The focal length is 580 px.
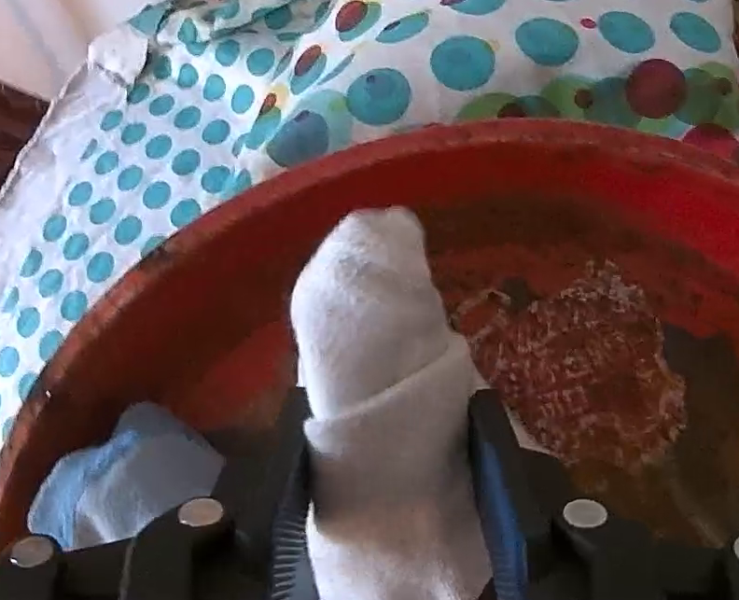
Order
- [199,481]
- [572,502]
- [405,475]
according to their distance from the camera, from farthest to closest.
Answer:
[199,481]
[405,475]
[572,502]

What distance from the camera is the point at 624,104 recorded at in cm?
19.6

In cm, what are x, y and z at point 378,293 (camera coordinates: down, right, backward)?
(-0.1, 0.2, -9.9)

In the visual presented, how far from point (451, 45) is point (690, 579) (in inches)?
7.69

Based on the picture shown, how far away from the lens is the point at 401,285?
10.2cm

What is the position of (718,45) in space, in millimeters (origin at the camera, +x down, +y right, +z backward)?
(-105, 147, -191)

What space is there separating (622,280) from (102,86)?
18.77 inches

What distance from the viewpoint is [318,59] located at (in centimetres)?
25.2

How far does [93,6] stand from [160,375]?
0.62 m

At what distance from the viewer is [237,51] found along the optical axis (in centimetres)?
41.4

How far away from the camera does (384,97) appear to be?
0.20 metres

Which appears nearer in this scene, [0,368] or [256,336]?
[256,336]

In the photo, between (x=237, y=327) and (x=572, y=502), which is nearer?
(x=572, y=502)

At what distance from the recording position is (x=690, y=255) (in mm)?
173

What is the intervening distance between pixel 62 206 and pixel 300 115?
29.9cm

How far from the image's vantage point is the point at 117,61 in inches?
17.94

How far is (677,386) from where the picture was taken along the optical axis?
6.42 inches

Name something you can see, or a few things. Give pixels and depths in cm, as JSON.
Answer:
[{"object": "white rolled sock", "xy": [373, 399], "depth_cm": 9.5}, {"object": "red tray", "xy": [587, 156], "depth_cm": 16.1}]
